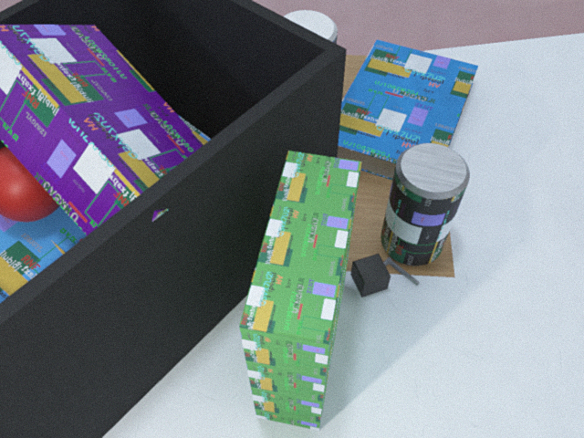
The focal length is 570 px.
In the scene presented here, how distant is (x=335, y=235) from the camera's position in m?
0.386

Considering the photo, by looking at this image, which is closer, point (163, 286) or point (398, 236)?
point (163, 286)

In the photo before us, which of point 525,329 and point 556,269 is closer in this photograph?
point 525,329

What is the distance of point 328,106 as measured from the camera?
48.5 cm

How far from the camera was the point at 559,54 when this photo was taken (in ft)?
2.592

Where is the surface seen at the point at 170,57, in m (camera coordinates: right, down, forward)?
(-0.137, -0.181, 0.633)

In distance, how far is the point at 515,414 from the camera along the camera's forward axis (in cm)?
50.2

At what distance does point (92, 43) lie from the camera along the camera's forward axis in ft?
1.486

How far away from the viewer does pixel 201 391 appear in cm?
51.6

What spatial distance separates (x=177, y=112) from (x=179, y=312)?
0.320m

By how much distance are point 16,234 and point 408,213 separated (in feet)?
1.111

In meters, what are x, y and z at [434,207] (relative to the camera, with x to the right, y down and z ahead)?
(0.127, -0.010, 0.505)

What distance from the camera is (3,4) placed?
3.252ft

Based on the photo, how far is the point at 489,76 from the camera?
764mm

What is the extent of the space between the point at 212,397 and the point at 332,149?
0.255 metres

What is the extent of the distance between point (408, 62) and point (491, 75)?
122 mm

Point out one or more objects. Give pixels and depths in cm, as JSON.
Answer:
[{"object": "book", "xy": [401, 105], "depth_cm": 68.9}, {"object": "box", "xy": [75, 116], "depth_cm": 37.9}, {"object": "hex key", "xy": [401, 270], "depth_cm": 58.3}, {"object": "cube", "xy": [370, 275], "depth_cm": 55.3}]
